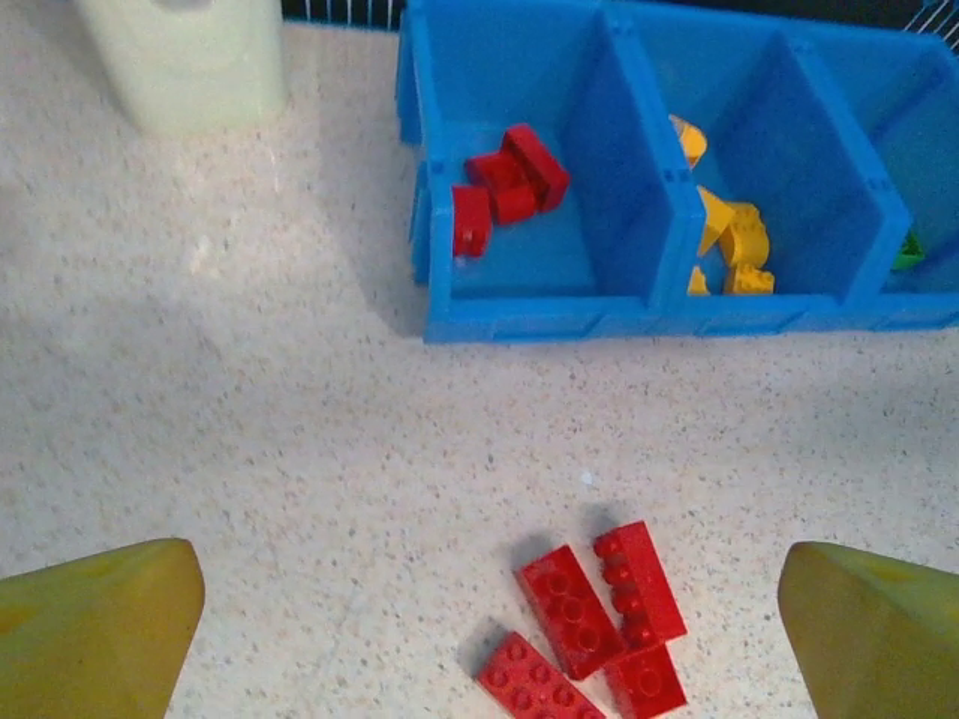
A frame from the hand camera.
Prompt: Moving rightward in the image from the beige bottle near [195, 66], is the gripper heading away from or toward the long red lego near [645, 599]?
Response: Toward

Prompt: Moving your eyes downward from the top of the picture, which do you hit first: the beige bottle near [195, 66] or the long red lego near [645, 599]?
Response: The beige bottle

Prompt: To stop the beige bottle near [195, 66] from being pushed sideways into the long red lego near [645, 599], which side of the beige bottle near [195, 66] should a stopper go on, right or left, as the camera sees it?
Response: Right

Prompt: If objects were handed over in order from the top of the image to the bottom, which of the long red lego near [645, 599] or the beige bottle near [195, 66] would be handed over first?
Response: The beige bottle

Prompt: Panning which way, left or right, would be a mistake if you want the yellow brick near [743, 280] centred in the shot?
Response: Left

